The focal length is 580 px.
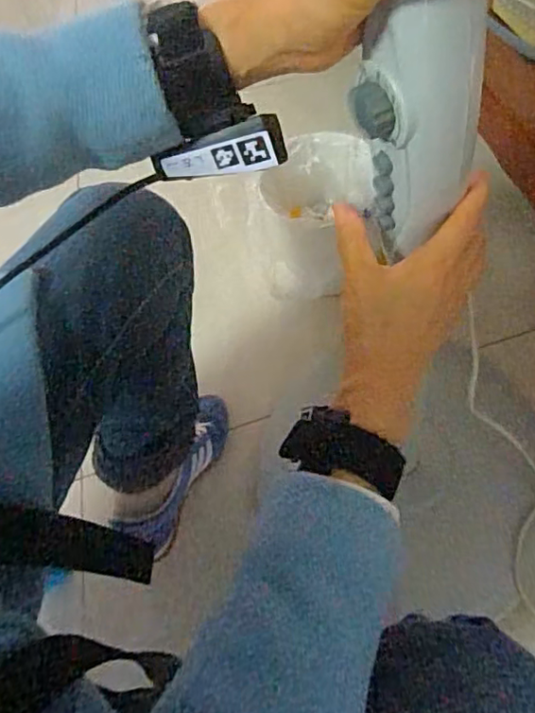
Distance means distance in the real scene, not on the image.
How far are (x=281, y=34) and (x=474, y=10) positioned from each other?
92mm

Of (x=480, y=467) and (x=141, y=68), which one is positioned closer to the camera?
(x=141, y=68)

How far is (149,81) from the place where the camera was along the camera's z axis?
26.5 centimetres

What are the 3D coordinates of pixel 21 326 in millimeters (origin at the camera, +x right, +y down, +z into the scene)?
(-180, -27, 464)

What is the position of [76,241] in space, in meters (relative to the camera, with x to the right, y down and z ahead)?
(-0.150, -0.094, 0.475)

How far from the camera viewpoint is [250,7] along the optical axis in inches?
9.69

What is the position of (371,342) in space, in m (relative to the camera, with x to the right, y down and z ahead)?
(0.060, -0.009, 0.334)

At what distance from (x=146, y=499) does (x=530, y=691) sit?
49.7 cm

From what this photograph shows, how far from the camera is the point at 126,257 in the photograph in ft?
1.646

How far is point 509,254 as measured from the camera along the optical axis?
0.924 metres

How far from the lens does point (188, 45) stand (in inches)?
10.16

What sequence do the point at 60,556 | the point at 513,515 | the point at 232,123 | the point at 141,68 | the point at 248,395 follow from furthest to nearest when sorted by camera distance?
the point at 248,395 > the point at 513,515 > the point at 60,556 > the point at 232,123 > the point at 141,68

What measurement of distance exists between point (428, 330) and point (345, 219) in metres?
0.083

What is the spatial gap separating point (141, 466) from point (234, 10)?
540 mm

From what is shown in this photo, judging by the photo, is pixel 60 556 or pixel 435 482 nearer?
pixel 60 556

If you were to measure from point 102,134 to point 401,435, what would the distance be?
25.31 inches

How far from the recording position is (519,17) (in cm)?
52.3

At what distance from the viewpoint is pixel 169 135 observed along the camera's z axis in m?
0.288

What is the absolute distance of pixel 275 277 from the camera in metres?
0.888

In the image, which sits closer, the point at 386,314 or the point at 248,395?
the point at 386,314

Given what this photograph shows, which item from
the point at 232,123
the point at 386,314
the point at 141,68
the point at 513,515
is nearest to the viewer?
the point at 141,68

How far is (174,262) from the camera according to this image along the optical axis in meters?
0.523

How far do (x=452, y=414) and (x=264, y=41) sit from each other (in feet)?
2.180
